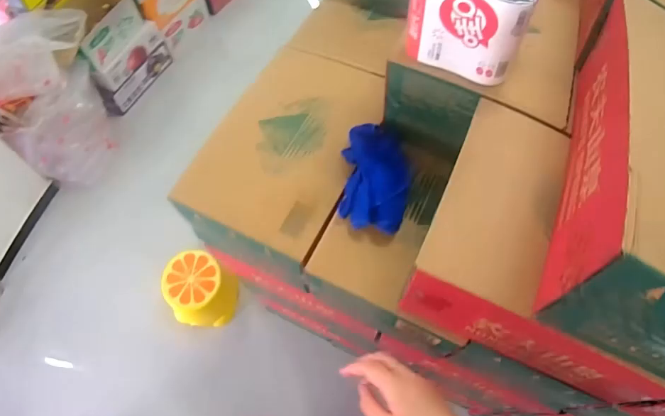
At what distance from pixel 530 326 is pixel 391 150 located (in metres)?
0.33

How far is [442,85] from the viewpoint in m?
0.58

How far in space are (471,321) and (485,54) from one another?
1.116ft

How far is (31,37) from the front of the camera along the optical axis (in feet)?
4.67

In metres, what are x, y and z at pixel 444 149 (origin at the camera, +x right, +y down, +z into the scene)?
(0.177, -0.095, 0.675)

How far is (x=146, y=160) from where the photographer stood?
6.506 feet

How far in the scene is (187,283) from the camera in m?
1.36

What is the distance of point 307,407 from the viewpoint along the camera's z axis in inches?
49.36

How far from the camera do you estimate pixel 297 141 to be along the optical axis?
2.398ft

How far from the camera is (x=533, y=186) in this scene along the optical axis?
484 millimetres

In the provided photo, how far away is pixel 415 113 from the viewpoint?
653 mm

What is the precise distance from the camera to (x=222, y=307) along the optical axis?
1.39 metres

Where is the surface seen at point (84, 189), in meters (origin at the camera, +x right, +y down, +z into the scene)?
(-1.110, -0.113, 1.743)

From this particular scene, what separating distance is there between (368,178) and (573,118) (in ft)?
1.01

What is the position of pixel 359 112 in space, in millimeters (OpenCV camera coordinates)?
(47, -166, 747)

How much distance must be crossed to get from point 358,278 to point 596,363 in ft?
1.15
